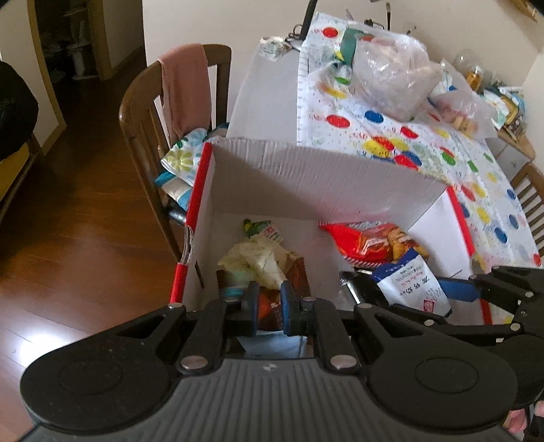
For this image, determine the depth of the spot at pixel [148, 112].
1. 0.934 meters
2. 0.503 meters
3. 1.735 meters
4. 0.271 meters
2
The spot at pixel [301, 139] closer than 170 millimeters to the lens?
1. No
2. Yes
1
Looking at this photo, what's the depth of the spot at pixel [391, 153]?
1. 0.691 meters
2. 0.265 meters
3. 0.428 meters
3
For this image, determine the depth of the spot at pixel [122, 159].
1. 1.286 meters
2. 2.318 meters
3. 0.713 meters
1
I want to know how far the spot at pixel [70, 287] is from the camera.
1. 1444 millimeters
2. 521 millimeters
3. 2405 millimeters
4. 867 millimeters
4
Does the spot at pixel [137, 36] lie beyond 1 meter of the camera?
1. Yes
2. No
1
